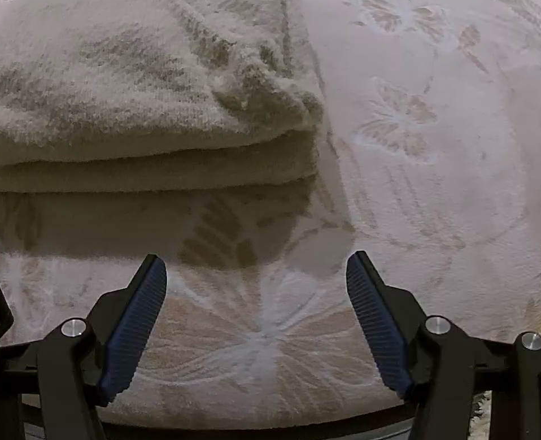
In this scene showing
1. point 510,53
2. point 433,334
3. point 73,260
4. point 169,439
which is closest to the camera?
point 433,334

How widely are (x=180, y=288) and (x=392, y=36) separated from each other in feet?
0.870

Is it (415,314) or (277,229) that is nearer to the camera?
(415,314)

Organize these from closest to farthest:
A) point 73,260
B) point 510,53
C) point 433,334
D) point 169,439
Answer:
point 433,334 → point 169,439 → point 73,260 → point 510,53

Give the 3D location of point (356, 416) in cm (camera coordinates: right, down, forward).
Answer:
(4.5, 10.5, 15.9)

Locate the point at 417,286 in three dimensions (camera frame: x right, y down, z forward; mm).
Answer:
(82, 39, 180)

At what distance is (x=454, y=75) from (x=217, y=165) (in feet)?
0.710

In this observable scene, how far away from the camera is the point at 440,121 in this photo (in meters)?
0.226

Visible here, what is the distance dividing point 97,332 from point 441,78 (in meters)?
0.286

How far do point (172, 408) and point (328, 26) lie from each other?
30.5 cm

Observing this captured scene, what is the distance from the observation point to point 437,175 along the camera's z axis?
208 mm

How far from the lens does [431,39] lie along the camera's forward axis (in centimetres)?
26.5

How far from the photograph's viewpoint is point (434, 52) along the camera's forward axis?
0.257 meters

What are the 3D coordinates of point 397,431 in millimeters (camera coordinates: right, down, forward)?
(68, 116, 153)

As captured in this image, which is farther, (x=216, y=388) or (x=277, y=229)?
(x=277, y=229)

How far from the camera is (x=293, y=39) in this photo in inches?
7.61

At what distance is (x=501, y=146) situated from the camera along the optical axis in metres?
0.218

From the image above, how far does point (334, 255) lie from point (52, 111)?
0.173m

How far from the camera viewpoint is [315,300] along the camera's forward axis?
0.587 feet

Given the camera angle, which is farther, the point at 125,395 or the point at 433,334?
the point at 125,395

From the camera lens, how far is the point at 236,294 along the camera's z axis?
0.180m

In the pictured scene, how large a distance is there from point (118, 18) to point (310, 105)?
135mm

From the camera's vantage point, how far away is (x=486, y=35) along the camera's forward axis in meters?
0.276
